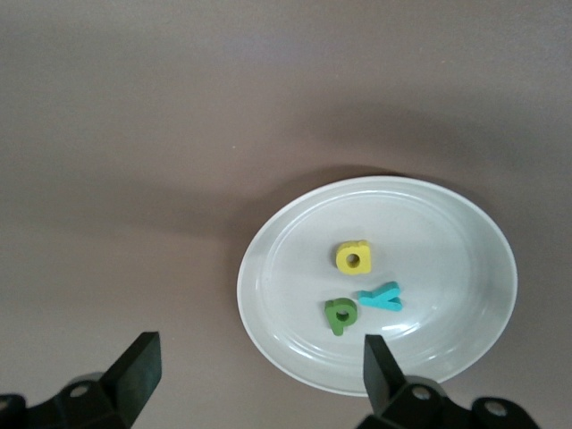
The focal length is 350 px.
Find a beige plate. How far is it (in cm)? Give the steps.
Location: (446, 232)
Endpoints: (238, 309), (513, 259)
Apparent span = sqrt((513 - 238)^2 + (309 - 259)^2) = 280 px
True span: about 19.6 cm
Depth = focal length * true span / apparent span = 350 * 19.6 / 280 = 24.5 cm
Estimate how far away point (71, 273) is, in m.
0.300
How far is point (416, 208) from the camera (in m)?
0.234
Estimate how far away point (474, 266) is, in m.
0.247
